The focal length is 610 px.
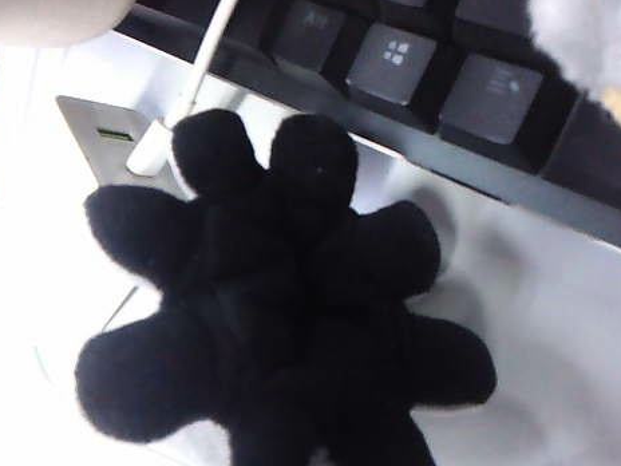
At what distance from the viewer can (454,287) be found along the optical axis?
15.0 centimetres

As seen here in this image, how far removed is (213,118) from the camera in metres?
0.127

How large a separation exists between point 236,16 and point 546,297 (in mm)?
102

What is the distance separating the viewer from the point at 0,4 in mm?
127

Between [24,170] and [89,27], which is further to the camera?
[24,170]

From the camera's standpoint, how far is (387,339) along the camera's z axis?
0.111m

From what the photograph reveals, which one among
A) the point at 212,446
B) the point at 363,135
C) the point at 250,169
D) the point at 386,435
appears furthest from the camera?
the point at 212,446

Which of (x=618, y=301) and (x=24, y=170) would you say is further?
(x=24, y=170)

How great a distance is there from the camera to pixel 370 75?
0.129 m

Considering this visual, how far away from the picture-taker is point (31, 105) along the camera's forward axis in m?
0.255

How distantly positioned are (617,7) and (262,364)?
7.1cm

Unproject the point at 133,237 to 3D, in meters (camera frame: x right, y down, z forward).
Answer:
(-0.032, 0.001, 0.110)

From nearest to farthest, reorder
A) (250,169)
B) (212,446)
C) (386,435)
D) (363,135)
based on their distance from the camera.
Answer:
1. (386,435)
2. (250,169)
3. (363,135)
4. (212,446)

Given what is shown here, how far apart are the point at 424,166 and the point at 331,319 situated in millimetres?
48

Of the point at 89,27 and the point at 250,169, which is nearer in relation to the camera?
the point at 250,169

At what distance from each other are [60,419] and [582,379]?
0.594 feet

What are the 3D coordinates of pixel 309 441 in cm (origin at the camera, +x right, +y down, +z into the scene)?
(0.0, 3.1, 9.2)

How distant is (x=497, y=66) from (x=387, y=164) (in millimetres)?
54

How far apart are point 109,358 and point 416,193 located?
0.299 ft

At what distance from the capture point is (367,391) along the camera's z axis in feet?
0.332

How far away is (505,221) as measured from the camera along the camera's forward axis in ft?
0.474

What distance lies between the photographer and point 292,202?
0.122 metres

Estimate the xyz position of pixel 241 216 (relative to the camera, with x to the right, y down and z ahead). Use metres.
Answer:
(-0.013, -0.003, 0.118)
